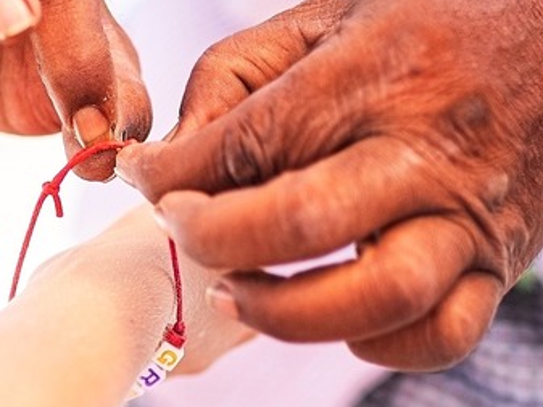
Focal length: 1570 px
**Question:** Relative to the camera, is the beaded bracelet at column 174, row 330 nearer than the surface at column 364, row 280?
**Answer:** Nope

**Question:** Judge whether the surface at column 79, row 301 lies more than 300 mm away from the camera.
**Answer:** Yep

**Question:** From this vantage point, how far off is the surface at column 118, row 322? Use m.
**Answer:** 0.430 m

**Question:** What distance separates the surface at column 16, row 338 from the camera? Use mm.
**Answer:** 420 mm

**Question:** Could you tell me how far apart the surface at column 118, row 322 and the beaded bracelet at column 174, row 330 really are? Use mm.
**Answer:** 18 mm

